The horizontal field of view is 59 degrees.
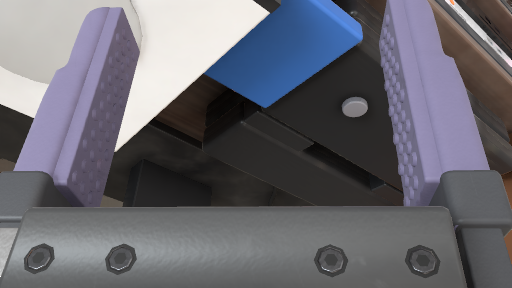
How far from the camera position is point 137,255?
69mm

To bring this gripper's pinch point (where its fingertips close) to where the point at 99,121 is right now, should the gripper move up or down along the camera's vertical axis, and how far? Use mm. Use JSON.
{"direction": "down", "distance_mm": 28}

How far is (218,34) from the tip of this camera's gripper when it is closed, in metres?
0.15

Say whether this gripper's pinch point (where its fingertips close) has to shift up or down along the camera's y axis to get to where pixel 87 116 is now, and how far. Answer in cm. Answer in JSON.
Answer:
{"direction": "down", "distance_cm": 2.7}

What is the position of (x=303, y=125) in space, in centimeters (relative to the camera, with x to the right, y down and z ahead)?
(4.0, -1.6, 38.9)

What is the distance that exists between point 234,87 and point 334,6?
96mm

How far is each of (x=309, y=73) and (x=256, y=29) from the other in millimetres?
56

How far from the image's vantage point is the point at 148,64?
11.44 inches

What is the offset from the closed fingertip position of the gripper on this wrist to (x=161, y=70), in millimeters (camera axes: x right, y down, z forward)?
(-61, -15, 168)

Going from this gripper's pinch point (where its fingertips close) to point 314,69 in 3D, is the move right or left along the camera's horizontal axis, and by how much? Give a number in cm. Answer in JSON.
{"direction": "right", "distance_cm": 4.2}

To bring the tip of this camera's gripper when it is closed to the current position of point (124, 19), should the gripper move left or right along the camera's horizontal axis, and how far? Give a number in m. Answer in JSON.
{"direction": "left", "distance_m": 0.035}

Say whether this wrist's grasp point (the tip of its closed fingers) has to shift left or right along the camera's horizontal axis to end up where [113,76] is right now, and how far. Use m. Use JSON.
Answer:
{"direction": "left", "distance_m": 0.035}

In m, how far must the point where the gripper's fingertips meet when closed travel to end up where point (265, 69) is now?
0.20

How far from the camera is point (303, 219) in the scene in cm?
7.1

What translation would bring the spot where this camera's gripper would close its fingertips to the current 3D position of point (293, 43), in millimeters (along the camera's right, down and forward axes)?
(26, -35, 181)

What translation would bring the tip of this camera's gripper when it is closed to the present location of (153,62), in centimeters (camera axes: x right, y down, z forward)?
(-6.4, -1.9, 16.3)

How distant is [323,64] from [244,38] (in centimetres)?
6.0

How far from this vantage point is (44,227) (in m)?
0.07

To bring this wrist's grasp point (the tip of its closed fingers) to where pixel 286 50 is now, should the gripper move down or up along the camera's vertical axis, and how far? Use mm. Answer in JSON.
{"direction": "up", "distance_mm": 31}

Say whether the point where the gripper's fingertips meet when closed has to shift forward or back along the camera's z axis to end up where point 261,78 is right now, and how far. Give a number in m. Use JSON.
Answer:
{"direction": "forward", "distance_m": 0.210}
